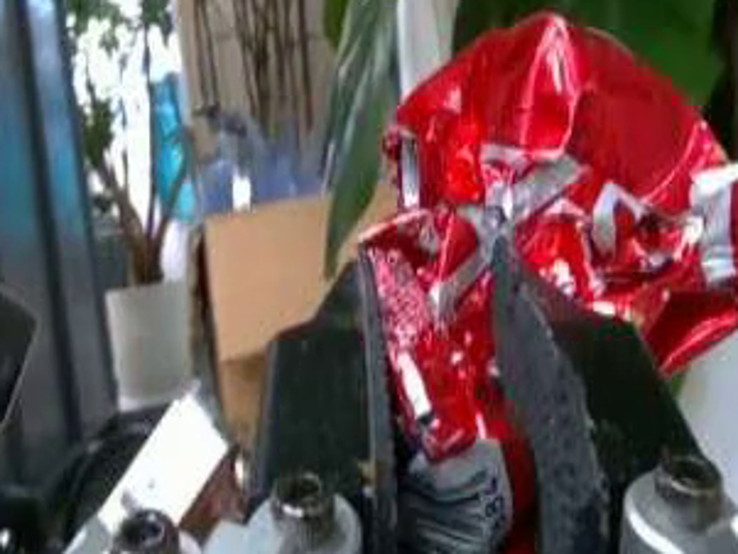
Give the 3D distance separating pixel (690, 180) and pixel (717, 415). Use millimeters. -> 448 mm
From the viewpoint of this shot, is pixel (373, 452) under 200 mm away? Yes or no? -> Yes
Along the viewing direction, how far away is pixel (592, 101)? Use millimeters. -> 150 mm
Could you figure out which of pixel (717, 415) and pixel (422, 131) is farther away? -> Pixel (717, 415)
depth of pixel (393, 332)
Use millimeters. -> 133 mm
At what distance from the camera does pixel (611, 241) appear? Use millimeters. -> 143 mm
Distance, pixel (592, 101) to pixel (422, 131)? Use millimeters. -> 32 mm
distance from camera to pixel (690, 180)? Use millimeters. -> 147 mm
